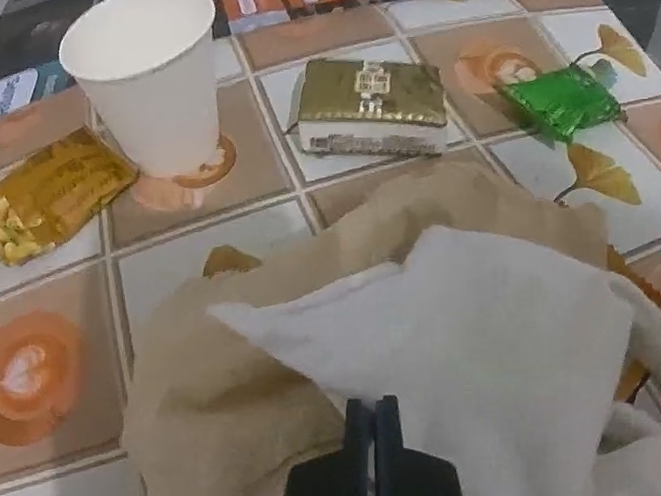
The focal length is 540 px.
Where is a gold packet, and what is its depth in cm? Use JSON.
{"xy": [368, 105], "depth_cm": 25.6}
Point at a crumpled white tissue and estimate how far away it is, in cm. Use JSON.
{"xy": [474, 339], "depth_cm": 14.8}
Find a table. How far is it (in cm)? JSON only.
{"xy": [30, 312], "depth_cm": 22.4}
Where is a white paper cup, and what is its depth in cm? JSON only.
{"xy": [147, 78], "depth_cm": 19.6}
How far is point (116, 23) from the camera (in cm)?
21.7
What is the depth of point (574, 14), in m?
0.34
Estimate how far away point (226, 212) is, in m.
0.25
